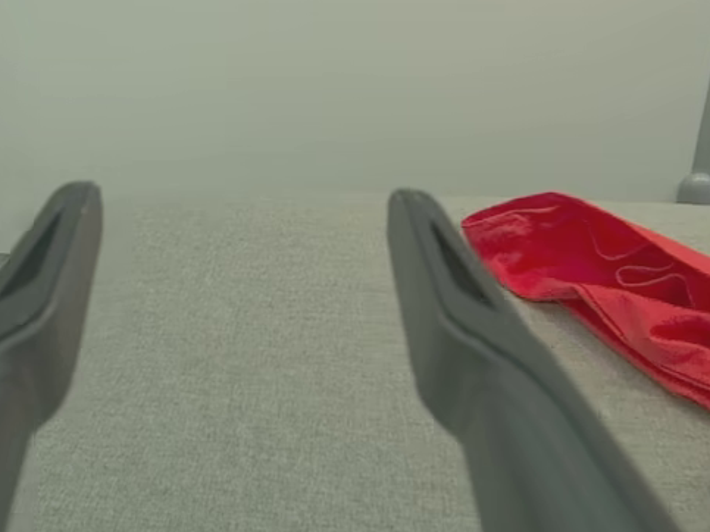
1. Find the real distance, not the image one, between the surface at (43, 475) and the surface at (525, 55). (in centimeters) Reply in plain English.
The segment joining the surface at (43, 475) and the surface at (525, 55) has a length of 69.8 cm.
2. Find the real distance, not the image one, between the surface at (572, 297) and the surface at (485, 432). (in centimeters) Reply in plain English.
The segment joining the surface at (572, 297) and the surface at (485, 432) has a length of 32.2 cm.
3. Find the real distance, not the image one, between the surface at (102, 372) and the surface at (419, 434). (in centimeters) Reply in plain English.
The segment joining the surface at (102, 372) and the surface at (419, 434) has a length of 15.7 cm.
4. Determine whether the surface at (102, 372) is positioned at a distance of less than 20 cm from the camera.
no
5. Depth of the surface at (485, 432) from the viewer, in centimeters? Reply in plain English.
From where the picture was taken, the surface at (485, 432) is about 8.2 cm away.
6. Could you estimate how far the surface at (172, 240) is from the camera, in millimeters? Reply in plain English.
In this image, the depth of the surface at (172, 240) is roughly 473 mm.
